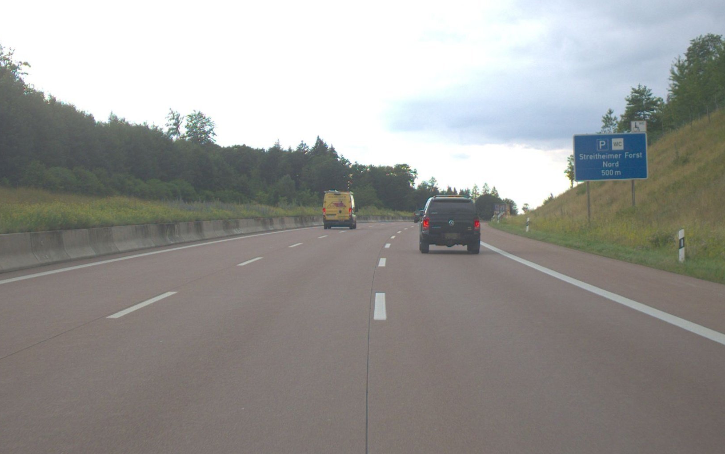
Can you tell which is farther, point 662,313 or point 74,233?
point 74,233

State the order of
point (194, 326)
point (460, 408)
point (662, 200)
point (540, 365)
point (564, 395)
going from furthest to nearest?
point (662, 200) > point (194, 326) > point (540, 365) > point (564, 395) > point (460, 408)

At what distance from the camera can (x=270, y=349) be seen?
15725mm

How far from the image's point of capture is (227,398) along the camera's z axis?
11.8 meters

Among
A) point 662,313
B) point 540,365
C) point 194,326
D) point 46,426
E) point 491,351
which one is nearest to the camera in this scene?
point 46,426

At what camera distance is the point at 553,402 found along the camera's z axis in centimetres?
1183

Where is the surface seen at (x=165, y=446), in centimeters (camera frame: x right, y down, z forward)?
(-123, 136, 947)

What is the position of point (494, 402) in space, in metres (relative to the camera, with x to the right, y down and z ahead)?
(1.02, 1.34, 11.71)

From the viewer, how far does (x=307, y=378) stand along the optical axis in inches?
519

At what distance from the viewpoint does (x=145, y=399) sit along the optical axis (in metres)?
11.7

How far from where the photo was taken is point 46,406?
1124 cm

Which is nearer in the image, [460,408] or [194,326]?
[460,408]

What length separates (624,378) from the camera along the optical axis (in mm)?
13452

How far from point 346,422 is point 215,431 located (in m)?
0.96

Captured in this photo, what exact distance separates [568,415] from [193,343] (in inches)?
243

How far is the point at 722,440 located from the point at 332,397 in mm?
3214

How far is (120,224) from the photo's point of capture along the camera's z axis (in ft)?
152

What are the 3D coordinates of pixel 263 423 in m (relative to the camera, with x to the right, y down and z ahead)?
(-0.67, 1.33, 10.37)

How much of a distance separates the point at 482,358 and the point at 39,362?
424cm

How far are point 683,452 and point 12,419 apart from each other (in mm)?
4525

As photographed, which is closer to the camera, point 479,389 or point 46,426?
point 46,426

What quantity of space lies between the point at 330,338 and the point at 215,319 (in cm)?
283

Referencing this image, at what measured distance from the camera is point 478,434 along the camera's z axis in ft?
33.2
